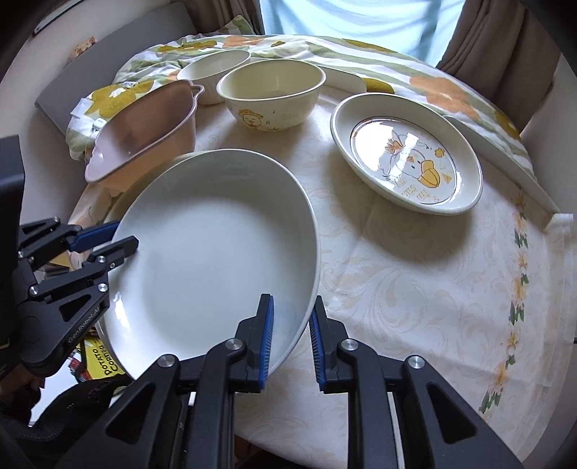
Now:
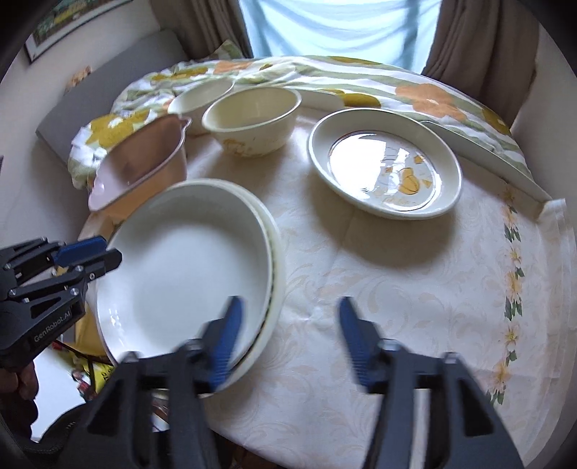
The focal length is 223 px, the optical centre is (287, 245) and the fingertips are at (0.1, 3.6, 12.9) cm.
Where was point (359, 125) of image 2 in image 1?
[382, 110]
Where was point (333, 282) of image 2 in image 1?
[352, 271]
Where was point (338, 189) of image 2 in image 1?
[362, 173]
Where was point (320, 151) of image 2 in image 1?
[342, 132]
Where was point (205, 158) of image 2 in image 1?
[216, 129]
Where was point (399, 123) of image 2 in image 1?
[423, 114]
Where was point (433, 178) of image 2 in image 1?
[454, 175]
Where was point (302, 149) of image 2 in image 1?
[321, 128]
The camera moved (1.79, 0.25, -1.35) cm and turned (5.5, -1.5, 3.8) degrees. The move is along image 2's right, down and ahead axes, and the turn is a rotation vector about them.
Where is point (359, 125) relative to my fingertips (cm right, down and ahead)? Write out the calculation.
Match in image 1: (382, 110)
Lens distortion: too large to triangulate
Estimated depth: about 23.2 cm
Right of the camera: about 8.7 cm
Down from the camera: about -14.6 cm
Offset = (right, down, depth) - fingertips = (8.7, -14.6, 23.2) - (0.1, 3.6, 12.9) = (8.6, -18.2, 10.3) cm
Between the fingers? no
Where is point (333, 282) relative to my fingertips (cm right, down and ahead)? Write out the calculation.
Match in image 1: (352, 271)
Lens distortion: small
Without the rotation = (352, 271) rotated by (-5.5, 1.5, -3.8) degrees = (362, 289)
Parallax in x = 362 - 333 = 29 px
Pixels from centre = 362 - 287 = 75 px
Depth = (focal length * move right - pixels from centre * move ahead) / parallax = (223 * 1.79 - 75 * (-1.35)) / 29 = (399.17 - (-101.25)) / 29 = 500.42 / 29 = 17.3 cm
Right of the camera = (x - centre x) * depth / focal length = (333 - 287) * 17.3 / 223 = 3.6 cm
Down from the camera = (y - centre y) * depth / focal length = (282 - 245) * 17.3 / 223 = 2.9 cm
Offset = (right, down, depth) - fingertips = (3.6, 2.9, 17.3) - (0.1, 3.6, 12.9) = (3.5, -0.7, 4.4) cm
Between the fingers? no
